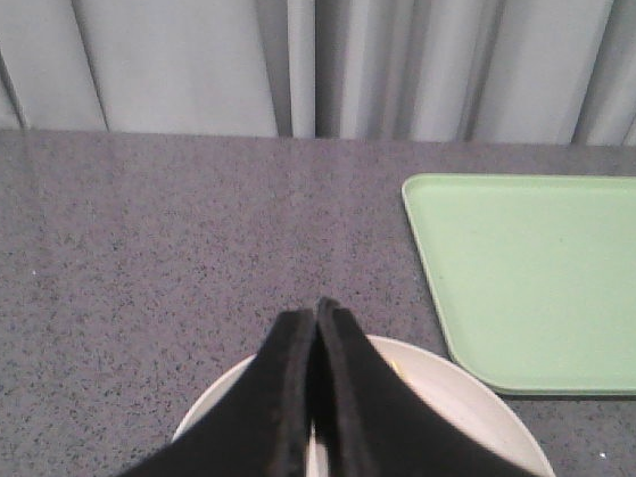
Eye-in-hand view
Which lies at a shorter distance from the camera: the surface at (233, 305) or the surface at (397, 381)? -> The surface at (397, 381).
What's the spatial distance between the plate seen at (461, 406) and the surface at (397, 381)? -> 27.2 cm.
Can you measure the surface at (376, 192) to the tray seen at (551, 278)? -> 18.1 cm.
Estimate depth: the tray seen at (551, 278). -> 45.0 cm.
